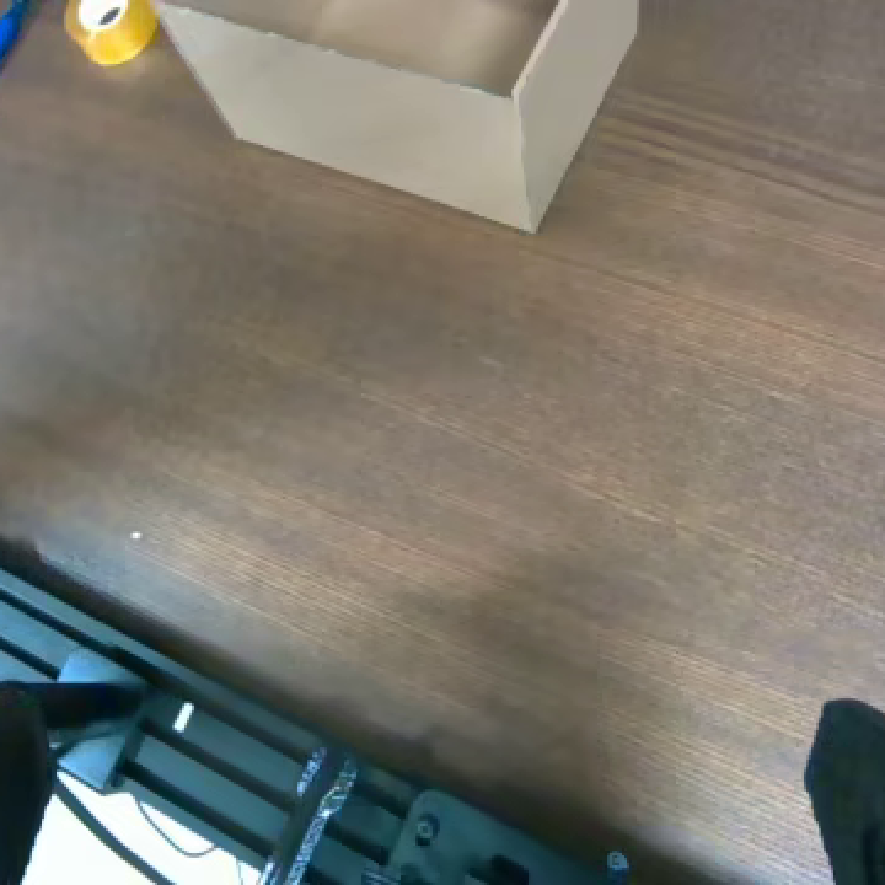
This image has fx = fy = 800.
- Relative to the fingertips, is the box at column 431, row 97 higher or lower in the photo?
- Higher
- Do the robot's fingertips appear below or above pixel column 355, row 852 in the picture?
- Above
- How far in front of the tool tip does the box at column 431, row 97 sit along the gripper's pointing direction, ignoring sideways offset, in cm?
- Roughly 29.6 cm
